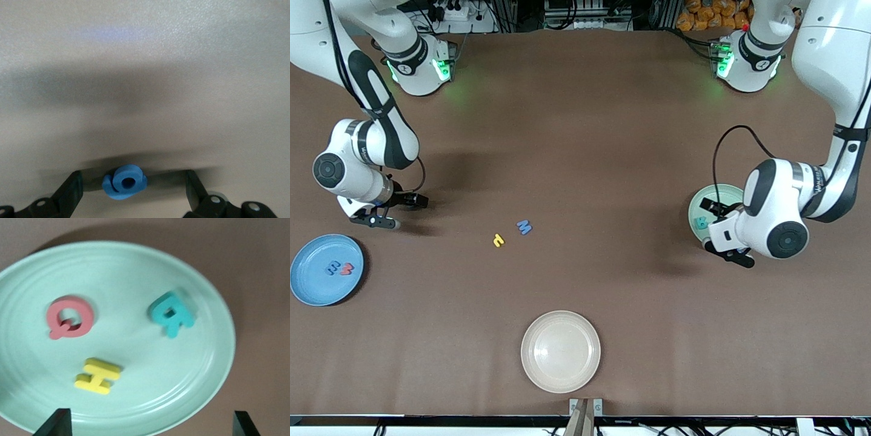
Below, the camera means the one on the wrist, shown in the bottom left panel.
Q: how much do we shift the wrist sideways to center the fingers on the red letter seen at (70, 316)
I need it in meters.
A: Around 0.064 m left.
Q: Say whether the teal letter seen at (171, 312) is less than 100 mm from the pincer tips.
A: Yes
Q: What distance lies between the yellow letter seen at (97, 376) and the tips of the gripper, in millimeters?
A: My estimate: 90 mm.
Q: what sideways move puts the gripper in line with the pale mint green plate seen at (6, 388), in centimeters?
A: I'd say 12.3 cm left.
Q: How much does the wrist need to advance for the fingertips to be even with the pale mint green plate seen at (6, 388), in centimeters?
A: I'd say 5.8 cm.
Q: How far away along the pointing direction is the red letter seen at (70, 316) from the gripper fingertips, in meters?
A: 0.045 m ahead.
